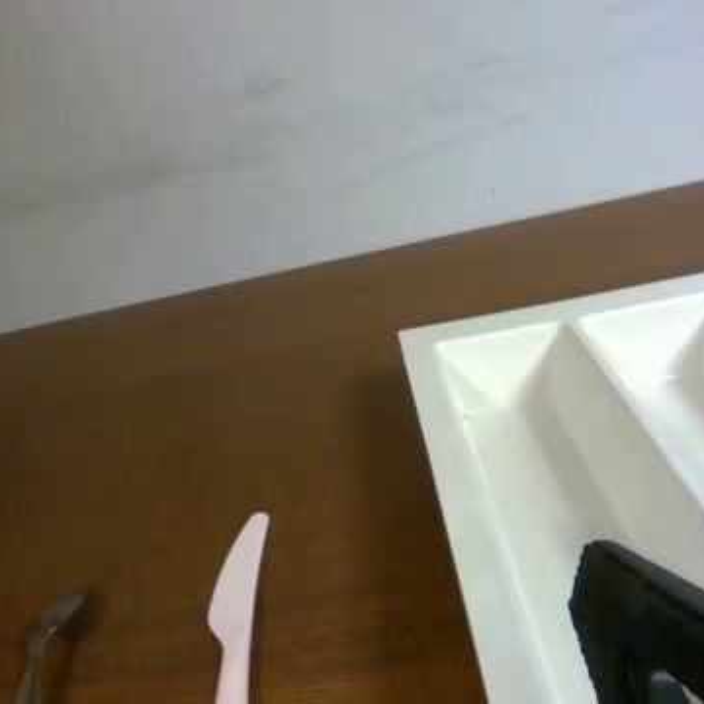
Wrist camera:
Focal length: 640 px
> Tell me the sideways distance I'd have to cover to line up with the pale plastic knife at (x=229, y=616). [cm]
left 2.2
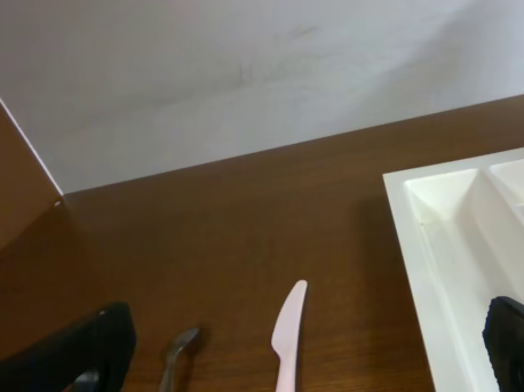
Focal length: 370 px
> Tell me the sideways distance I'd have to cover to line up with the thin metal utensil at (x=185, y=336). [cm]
left 10.6
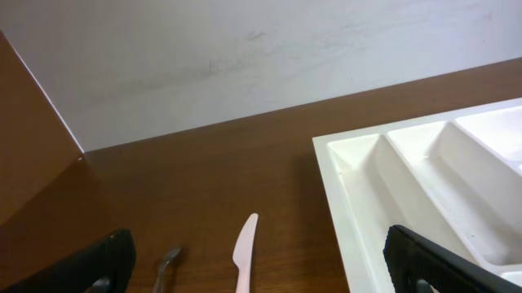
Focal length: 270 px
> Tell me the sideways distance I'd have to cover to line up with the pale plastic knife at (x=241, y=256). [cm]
left 2.2
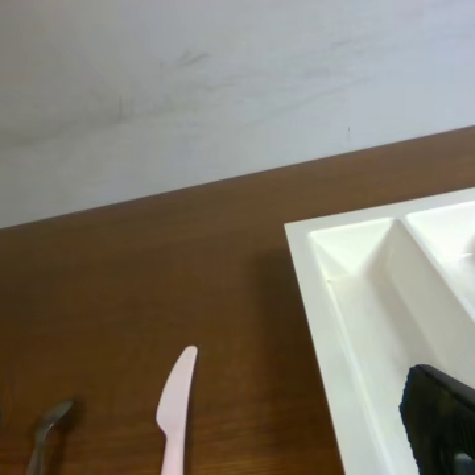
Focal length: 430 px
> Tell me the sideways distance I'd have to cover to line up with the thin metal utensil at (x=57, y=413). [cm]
left 10.5
